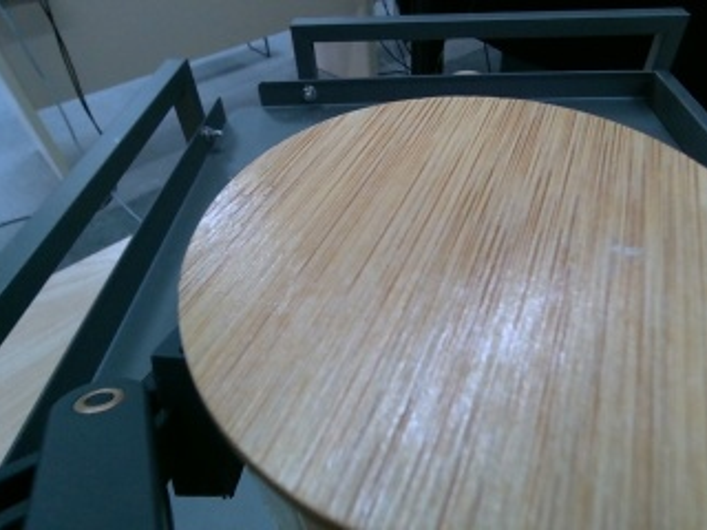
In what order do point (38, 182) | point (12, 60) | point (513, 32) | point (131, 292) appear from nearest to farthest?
point (131, 292) < point (513, 32) < point (12, 60) < point (38, 182)

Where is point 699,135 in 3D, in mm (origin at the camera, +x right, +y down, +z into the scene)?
(186, -70, 241)

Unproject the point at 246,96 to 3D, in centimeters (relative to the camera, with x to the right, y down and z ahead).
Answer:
(-42.0, -66.9, 192.9)

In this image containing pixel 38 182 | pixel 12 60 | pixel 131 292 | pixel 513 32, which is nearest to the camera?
pixel 131 292

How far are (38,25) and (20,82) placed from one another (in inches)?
6.81

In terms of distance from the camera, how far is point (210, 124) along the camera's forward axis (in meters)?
0.29

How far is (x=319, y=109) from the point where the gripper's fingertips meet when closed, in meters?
0.24

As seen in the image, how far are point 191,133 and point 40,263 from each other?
0.449 feet

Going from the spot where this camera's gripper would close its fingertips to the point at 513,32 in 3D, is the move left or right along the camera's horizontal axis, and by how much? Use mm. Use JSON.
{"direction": "right", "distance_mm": 79}

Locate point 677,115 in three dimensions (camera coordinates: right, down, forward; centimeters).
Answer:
(18.7, -8.7, 26.1)

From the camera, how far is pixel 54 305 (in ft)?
1.29

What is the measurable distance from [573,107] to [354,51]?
5.195 feet

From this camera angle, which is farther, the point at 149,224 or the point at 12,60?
the point at 12,60

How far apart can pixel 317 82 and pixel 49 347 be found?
269mm

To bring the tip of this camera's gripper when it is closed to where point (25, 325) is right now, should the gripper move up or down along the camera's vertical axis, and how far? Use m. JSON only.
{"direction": "down", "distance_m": 0.040}

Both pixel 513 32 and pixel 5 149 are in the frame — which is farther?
pixel 5 149

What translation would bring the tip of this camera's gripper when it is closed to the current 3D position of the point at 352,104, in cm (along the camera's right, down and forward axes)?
(-2.0, -11.4, 21.2)

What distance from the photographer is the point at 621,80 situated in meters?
0.29

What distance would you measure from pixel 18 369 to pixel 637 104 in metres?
0.46

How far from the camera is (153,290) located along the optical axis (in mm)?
225

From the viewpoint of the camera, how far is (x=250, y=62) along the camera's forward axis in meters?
2.14

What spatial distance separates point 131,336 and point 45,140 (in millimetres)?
1733

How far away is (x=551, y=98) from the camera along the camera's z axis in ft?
1.01

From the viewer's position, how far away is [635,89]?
29.5cm

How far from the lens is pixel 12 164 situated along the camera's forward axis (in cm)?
190.8

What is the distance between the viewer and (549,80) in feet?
0.99

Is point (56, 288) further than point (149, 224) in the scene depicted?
Yes
